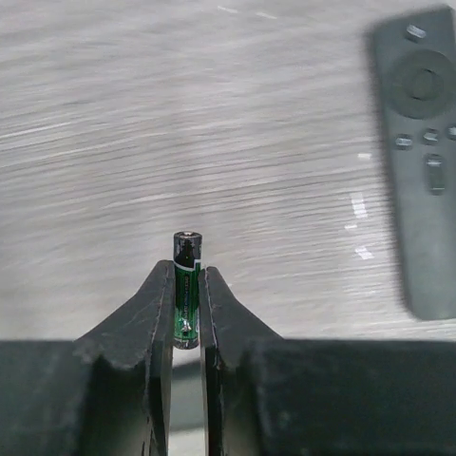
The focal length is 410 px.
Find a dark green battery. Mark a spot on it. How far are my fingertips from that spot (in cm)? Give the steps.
Where the fingertips would meet: at (187, 276), depth: about 14.9 cm
Dark green battery: at (183, 246), depth: about 14.1 cm
Ahead = object depth - fingertip depth = 14.1 - 14.9 = -0.8 cm
Right of the fingertips: about -0.1 cm
Down from the fingertips: about -1.1 cm
Straight-line distance = sqrt(ahead^2 + right^2 + down^2) = sqrt((-0.8)^2 + (-0.1)^2 + (-1.1)^2) = 1.4 cm
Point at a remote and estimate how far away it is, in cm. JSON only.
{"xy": [416, 54], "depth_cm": 19.7}
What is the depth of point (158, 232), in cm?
24.2
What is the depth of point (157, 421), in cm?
9.1
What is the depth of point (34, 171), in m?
0.25
